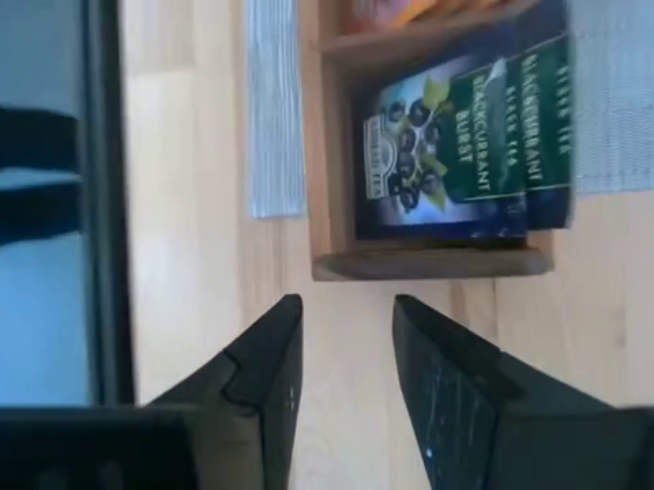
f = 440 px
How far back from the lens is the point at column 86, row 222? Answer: About 243 mm.
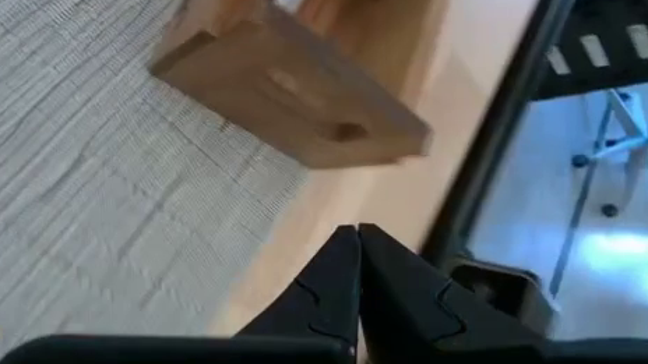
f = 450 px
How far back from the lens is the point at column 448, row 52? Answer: About 262 mm.
